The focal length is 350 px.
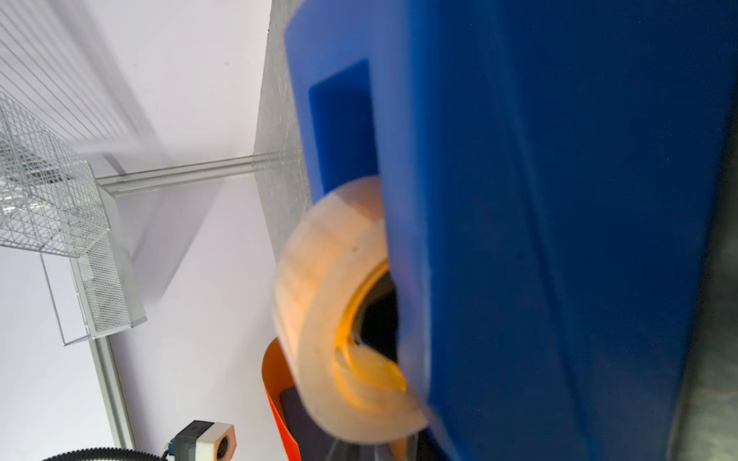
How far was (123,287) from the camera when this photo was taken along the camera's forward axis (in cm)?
64.1

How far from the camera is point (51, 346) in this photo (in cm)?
71.5

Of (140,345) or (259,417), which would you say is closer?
(140,345)

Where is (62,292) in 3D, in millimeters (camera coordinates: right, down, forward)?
(-618, 120, 717)

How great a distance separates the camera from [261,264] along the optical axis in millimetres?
855

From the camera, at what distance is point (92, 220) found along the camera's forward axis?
23.02 inches

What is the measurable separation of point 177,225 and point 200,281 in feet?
0.439

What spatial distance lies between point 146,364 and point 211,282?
21.2 cm

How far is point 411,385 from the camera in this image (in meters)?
0.054

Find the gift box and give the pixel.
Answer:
(304, 431)

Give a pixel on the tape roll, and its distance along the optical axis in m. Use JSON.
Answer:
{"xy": [326, 298], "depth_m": 0.056}

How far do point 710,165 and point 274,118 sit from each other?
0.463 metres

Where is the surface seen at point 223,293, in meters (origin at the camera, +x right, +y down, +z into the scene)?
(-0.344, 0.142, 0.830)

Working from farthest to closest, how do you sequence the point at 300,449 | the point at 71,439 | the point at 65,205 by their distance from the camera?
the point at 71,439, the point at 65,205, the point at 300,449

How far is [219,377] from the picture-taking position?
0.808 meters

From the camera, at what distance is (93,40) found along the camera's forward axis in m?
0.397

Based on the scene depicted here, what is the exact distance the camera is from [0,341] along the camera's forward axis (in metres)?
0.695

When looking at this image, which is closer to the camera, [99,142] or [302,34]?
[302,34]
